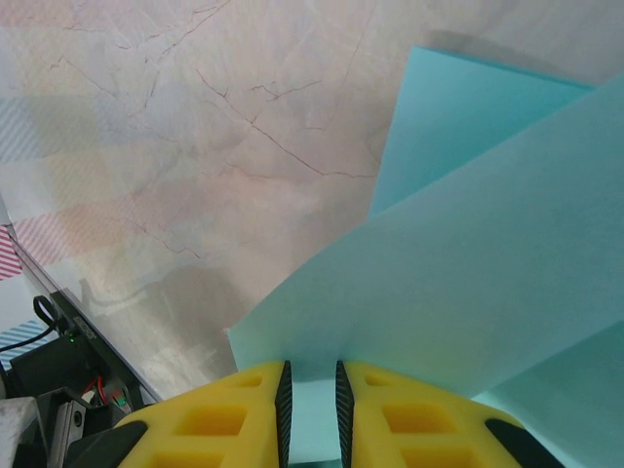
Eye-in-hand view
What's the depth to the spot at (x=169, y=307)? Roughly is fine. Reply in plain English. In camera coordinates, the spot at (x=169, y=307) has a depth of 22 centimeters.
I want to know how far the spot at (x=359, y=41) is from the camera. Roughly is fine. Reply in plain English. Measured from the camera, the spot at (x=359, y=41) is 8 centimeters away.
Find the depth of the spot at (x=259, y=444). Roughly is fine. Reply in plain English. The spot at (x=259, y=444) lies at roughly 6 centimeters from the camera.
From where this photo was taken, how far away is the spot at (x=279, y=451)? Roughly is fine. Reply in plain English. Along the camera's viewing axis, the spot at (x=279, y=451) is 7 centimeters out.
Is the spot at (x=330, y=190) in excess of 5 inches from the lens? No
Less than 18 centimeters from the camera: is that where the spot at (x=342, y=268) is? Yes
